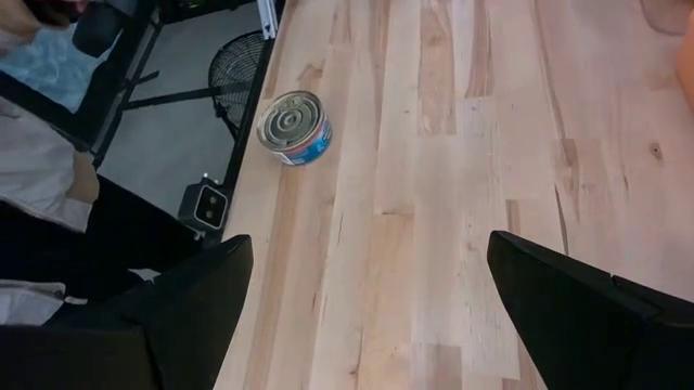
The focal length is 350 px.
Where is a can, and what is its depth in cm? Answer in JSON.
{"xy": [295, 130], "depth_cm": 41.2}
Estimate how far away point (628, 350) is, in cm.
6.1
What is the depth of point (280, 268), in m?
0.39
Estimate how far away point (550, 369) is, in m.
0.08
